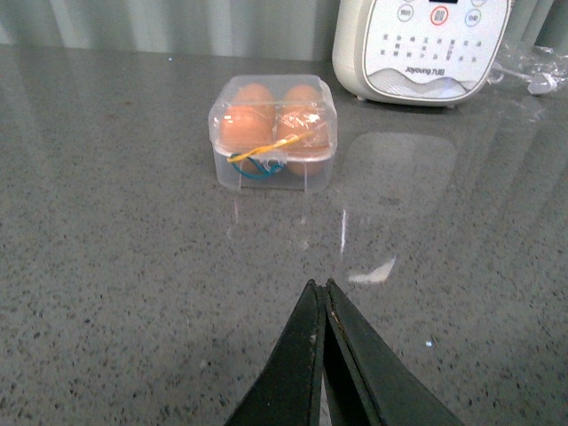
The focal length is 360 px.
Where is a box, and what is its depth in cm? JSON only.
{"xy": [272, 123], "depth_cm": 27.3}
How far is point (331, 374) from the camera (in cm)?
8.2
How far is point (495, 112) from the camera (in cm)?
48.2
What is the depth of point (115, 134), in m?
0.36
